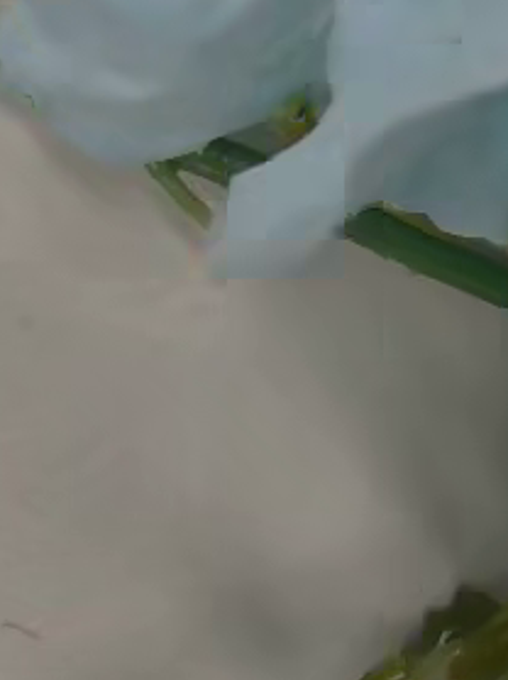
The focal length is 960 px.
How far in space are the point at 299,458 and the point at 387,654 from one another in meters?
0.03

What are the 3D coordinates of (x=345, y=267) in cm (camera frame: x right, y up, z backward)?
(1.3, 1.0, -13.2)

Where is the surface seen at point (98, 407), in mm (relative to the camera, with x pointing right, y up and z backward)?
(-22, -10, -140)

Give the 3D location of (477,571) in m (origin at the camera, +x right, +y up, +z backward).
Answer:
(0.033, -0.034, -0.139)

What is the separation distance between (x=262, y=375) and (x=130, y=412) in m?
0.02

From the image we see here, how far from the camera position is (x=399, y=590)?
0.462 feet

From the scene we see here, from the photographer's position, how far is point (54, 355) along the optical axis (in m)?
0.14

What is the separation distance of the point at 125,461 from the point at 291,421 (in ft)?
0.08

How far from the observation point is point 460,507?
0.14m

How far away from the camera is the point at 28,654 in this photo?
0.15m

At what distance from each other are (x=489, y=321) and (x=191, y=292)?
0.04m

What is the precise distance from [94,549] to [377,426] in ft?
0.15

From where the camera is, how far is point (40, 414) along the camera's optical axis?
5.58 inches

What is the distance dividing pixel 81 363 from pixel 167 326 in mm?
14

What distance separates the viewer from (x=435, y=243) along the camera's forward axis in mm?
124

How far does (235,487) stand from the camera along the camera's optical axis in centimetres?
14.0

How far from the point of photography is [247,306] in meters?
0.14

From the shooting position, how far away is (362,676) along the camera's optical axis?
14.5 centimetres
